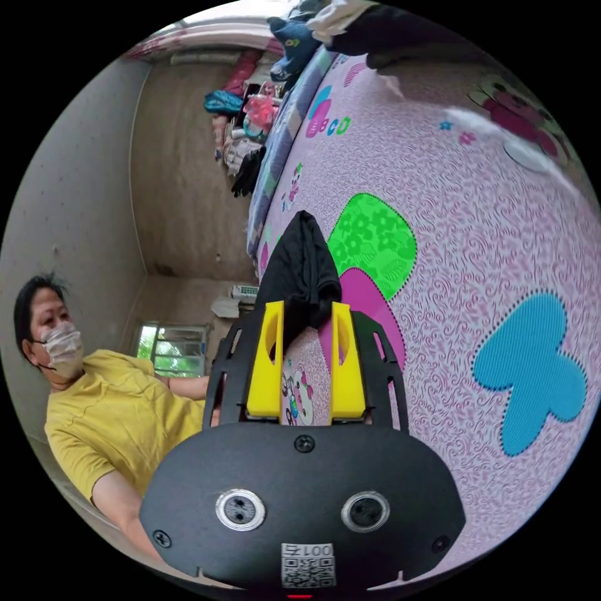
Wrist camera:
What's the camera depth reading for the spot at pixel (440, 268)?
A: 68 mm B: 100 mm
B: 100 mm
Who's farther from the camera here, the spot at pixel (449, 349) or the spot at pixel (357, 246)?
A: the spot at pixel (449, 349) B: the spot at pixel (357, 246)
B: the spot at pixel (357, 246)
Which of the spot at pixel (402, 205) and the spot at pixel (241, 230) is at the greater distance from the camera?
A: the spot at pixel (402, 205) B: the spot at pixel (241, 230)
B: the spot at pixel (241, 230)
